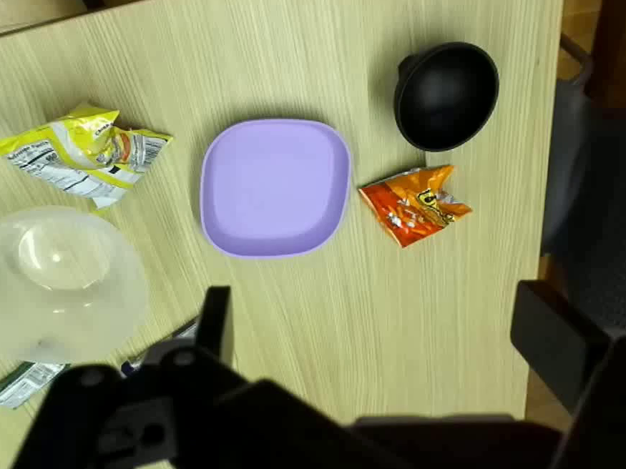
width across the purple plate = 187 millimeters.
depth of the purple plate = 663 millimeters.
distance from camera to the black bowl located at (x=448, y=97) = 629 millimeters.
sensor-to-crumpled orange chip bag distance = 670 millimeters.
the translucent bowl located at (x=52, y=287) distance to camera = 669 millimeters.
